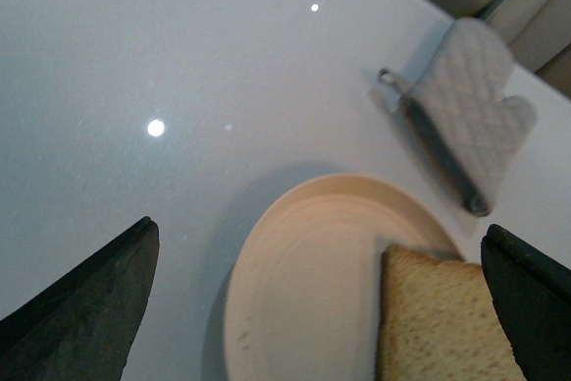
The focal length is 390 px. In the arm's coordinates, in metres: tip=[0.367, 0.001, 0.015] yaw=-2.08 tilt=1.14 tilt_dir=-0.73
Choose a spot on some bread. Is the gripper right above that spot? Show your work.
Bread: at (441, 333)
Going straight down, the gripper lands at: (160, 328)
Gap right in the picture ~ 0.187 m
Gap up in the picture ~ 0.004 m
Picture right, in the arm's axes = (cos(yaw), sin(yaw)) = (cos(-2.08), sin(-2.08)) = (-0.487, -0.873)
Picture up, in the arm's axes = (-sin(yaw), cos(yaw)) = (0.873, -0.487)
Move = gap right * picture right + gap up * picture up = 0.187 * (-0.487, -0.873) + 0.004 * (0.873, -0.487) = (-0.088, -0.165) m
Goal = tip + move = (0.367, 0.001) + (-0.088, -0.165) = (0.279, -0.164) m
Distance to move = sqrt((-0.088)**2 + (-0.165)**2) = 0.187 m
Lined up (within 0.02 m)? 0.187 >= 0.02, so no
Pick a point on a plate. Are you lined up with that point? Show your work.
Plate: at (300, 318)
Going straight down, the gripper lands at: (160, 328)
Gap right in the picture ~ 0.091 m
Gap up in the picture ~ 0.011 m
Picture right, in the arm's axes = (cos(yaw), sin(yaw)) = (cos(-2.08), sin(-2.08)) = (-0.487, -0.873)
Picture up, in the arm's axes = (-sin(yaw), cos(yaw)) = (0.873, -0.487)
Move = gap right * picture right + gap up * picture up = 0.091 * (-0.487, -0.873) + 0.011 * (0.873, -0.487) = (-0.035, -0.085) m
Goal = tip + move = (0.367, 0.001) + (-0.035, -0.085) = (0.332, -0.084) m
Distance to move = sqrt((-0.035)**2 + (-0.085)**2) = 0.092 m
Lined up (within 0.02 m)? 0.092 >= 0.02, so no
